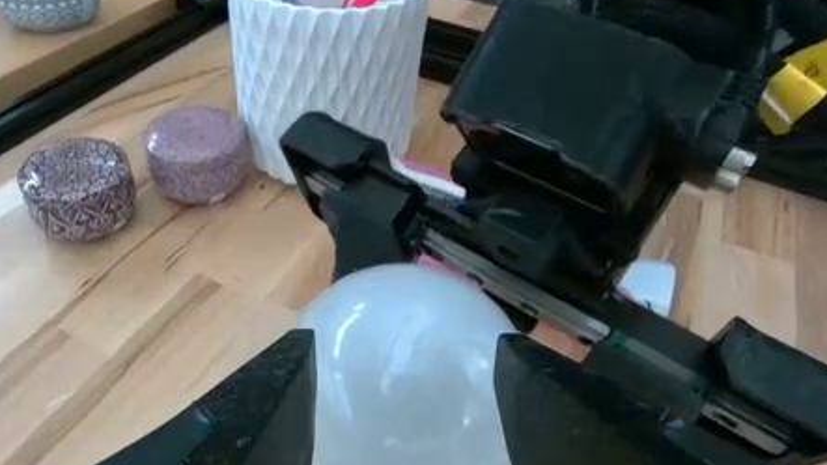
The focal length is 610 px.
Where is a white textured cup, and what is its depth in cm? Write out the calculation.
Pixel: (329, 60)
Endpoints: (233, 64), (420, 54)
Size in the image = √((420 - 233)² + (64 - 54)²) = 187 px
True size ≈ 11.0 cm
Distance = focal length × true size / size in the image = 610 × 11.0 / 187 = 35.9 cm
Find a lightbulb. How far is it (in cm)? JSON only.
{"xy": [411, 456], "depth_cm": 12.3}
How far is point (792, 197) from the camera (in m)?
0.422
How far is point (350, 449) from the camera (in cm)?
12.5
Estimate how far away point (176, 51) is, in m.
0.535
